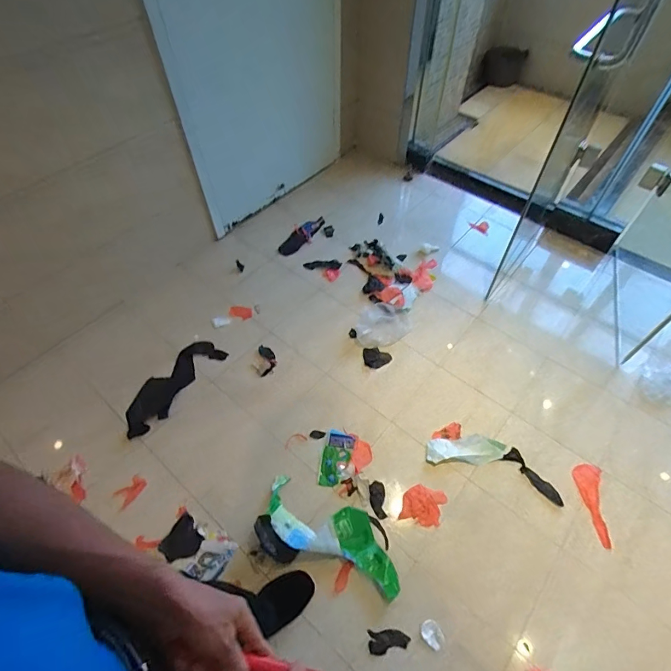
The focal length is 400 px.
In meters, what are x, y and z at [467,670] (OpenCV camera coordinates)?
(0.321, 0.817, 0.974)

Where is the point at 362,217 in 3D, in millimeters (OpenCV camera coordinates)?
(122, -532, 1794)

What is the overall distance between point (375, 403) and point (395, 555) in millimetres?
467

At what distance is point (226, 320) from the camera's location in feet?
5.029

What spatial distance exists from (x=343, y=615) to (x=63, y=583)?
0.934 metres

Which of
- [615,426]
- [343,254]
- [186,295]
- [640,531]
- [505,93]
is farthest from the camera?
[505,93]

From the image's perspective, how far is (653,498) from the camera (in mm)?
1151

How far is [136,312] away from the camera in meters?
1.529

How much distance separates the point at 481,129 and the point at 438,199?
49.9 cm

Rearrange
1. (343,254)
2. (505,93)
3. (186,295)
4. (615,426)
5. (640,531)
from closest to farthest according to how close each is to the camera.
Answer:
(640,531)
(615,426)
(186,295)
(343,254)
(505,93)

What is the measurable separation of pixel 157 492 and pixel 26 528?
958 mm

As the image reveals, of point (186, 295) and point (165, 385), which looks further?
point (186, 295)

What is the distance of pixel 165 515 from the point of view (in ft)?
3.789

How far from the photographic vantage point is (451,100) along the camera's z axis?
1.786 meters

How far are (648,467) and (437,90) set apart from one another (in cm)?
157.4

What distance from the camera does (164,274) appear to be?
157.4 centimetres

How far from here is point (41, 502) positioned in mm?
352

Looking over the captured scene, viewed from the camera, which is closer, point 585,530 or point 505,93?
point 585,530

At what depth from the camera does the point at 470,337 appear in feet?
4.854

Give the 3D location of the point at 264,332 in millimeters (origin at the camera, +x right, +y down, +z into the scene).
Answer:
(-274, -12, 1533)

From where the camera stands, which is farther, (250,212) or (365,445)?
(250,212)

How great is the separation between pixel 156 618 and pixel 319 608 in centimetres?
78.6

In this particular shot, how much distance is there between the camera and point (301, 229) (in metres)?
1.791
